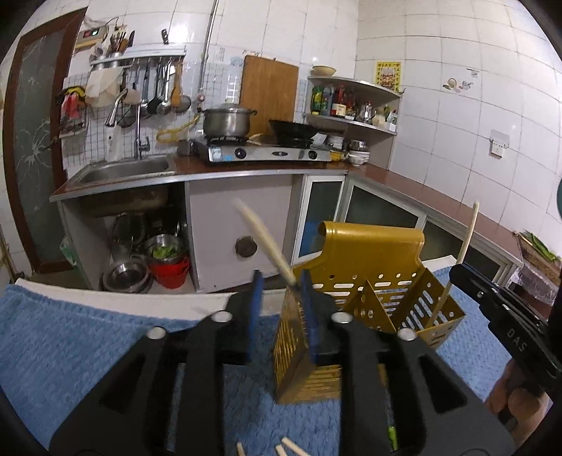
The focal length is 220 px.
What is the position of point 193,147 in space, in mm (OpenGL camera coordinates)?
(-488, 422, -1079)

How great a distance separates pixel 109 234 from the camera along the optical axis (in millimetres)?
1071

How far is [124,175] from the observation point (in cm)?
72.1

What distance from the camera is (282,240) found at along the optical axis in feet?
4.219

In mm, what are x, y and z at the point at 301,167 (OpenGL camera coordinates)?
(101, 276, -1045)

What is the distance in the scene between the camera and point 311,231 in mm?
1293

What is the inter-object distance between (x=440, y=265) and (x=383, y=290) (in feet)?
1.167

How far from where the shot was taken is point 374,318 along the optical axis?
153 mm

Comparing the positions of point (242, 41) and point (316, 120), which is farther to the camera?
point (316, 120)

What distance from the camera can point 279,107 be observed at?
1369 mm

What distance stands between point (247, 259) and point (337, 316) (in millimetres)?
1150

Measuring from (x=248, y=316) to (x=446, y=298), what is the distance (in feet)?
0.605

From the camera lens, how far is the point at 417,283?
188 mm

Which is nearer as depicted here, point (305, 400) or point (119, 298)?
point (305, 400)

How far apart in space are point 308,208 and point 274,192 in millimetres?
223

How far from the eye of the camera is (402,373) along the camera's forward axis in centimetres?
4.7

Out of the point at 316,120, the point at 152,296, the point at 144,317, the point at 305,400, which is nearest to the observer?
the point at 305,400

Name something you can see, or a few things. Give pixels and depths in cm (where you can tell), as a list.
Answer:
- kitchen counter (246, 168): 89.0 cm
- blurred chopstick (267, 242)
- blue towel (88, 333)
- yellow perforated utensil holder (383, 291): 19.1 cm
